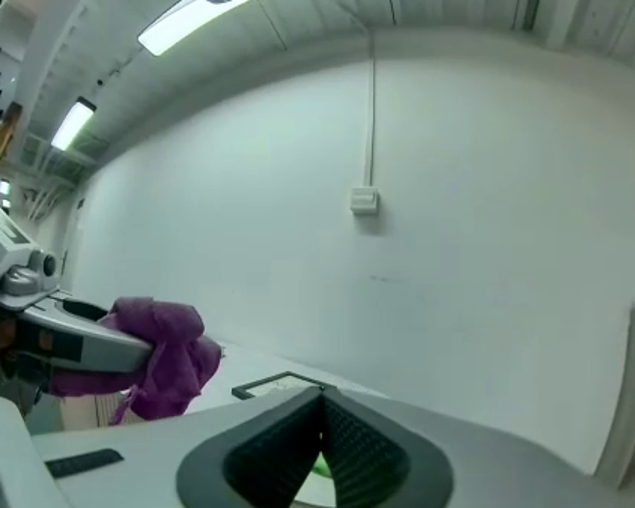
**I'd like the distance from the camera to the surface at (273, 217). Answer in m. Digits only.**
0.900

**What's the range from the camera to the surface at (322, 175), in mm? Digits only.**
863

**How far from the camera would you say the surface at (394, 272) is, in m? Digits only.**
0.679

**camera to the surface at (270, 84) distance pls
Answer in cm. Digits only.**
116.2

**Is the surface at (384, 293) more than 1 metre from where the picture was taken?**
no

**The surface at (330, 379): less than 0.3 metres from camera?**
no

